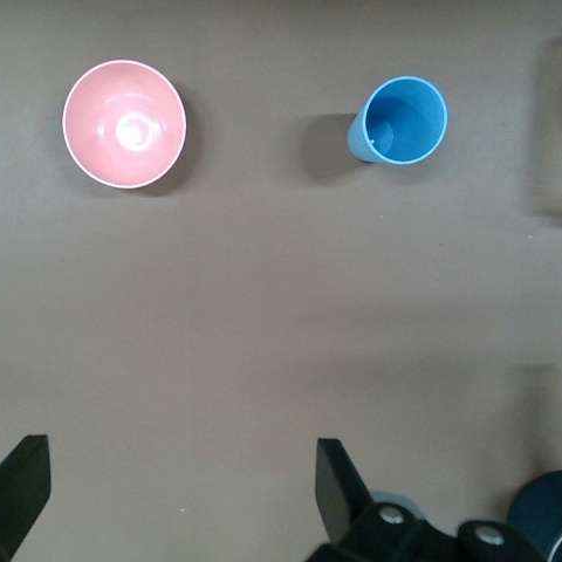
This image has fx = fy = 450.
**Question:** How wide is the bowl seen at (124,114) from the gripper's point of view?
1. 0.087 metres
2. 0.135 metres
**Answer:** 2

**Question:** Need depth of the bowl seen at (124,114) from the camera.
1. 0.533 metres
2. 0.330 metres
**Answer:** 1

